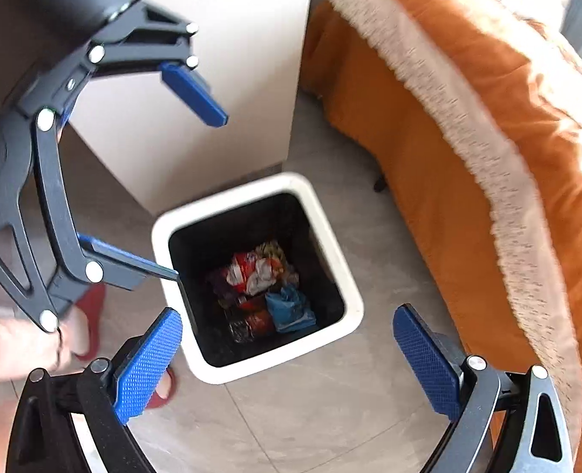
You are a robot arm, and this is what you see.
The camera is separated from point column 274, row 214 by 41.1 centimetres.
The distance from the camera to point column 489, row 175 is 26.2 centimetres.
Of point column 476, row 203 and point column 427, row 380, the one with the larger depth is point column 476, row 203.
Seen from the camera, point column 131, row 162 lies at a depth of 35.0 centimetres.
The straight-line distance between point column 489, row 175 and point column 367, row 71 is 27.8 centimetres.
